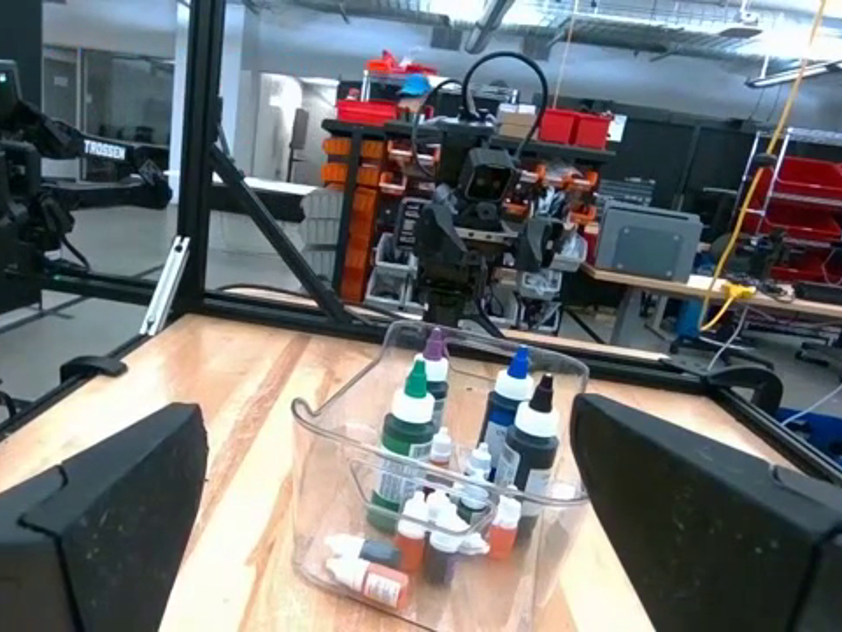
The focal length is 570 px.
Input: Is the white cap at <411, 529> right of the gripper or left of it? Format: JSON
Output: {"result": "right"}
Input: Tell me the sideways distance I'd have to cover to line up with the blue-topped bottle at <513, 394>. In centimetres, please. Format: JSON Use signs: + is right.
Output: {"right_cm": 11.4}
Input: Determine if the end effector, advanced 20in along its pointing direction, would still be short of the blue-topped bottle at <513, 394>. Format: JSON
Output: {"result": false}
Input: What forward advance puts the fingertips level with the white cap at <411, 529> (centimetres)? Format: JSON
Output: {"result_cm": 14.5}
